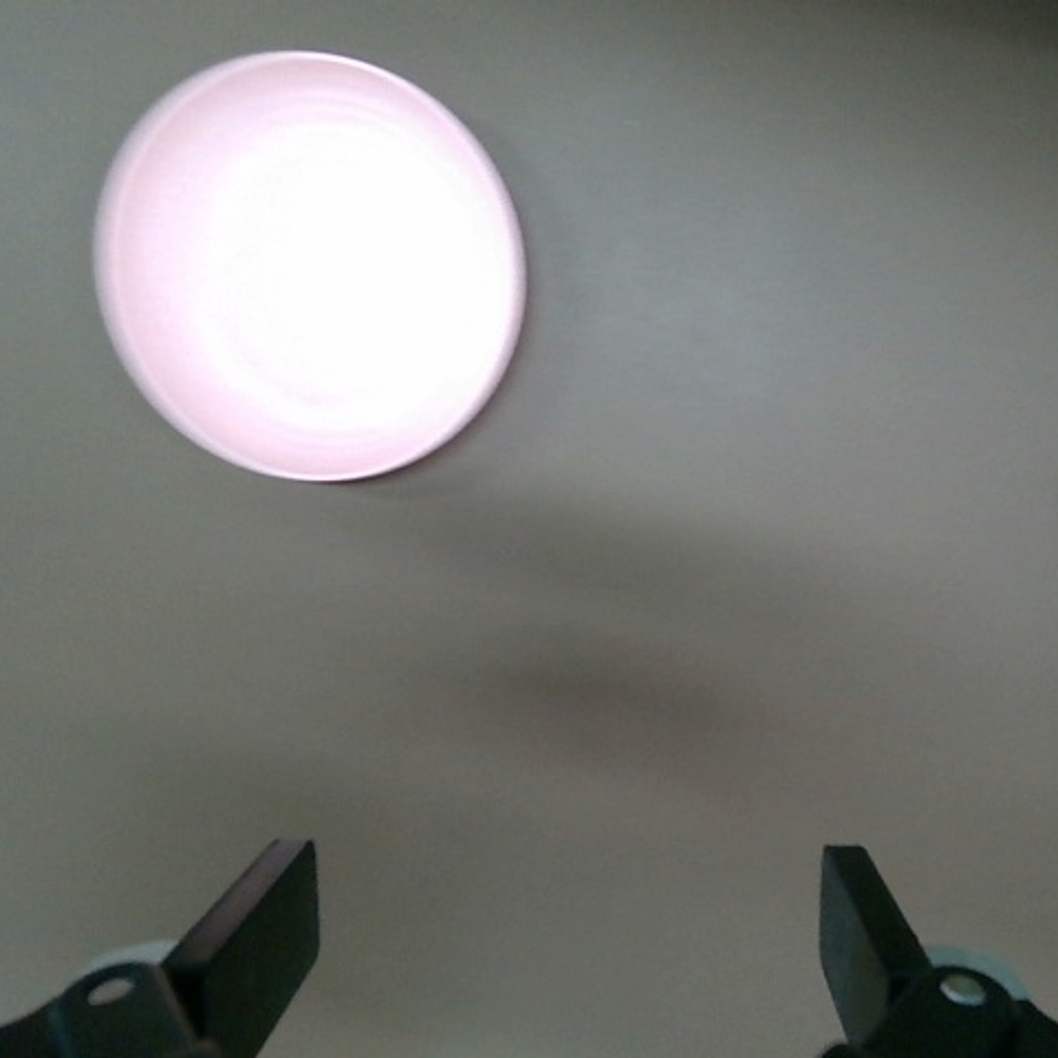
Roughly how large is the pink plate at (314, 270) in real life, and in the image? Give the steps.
True size ≈ 20.3 cm
Opposite edges: (95, 266), (523, 266)
Apparent size = 523 − 95 = 428 px
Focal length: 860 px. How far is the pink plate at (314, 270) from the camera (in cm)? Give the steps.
Depth = focal length × true size ÷ apparent size = 860 × 20.3 ÷ 428 = 40.8 cm
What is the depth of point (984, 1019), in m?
0.098
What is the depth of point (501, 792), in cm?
46.6
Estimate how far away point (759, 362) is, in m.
0.439
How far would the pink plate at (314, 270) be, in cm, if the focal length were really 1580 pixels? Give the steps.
Depth = focal length × true size ÷ apparent size = 1580 × 20.3 ÷ 428 = 74.9 cm
